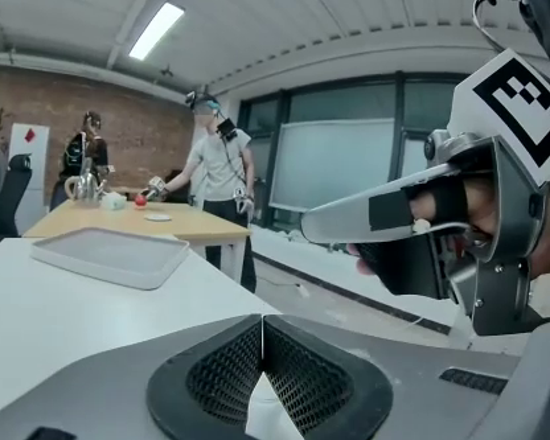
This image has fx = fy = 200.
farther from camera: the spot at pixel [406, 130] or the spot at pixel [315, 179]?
The spot at pixel [315, 179]
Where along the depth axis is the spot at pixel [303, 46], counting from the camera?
Approx. 2.06 m
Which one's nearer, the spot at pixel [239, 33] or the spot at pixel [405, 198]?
The spot at pixel [405, 198]
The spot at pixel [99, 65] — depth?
Approx. 2.10 m
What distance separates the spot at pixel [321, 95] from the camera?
Approx. 2.55 m
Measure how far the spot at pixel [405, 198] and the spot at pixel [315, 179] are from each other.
Approx. 2.60 m
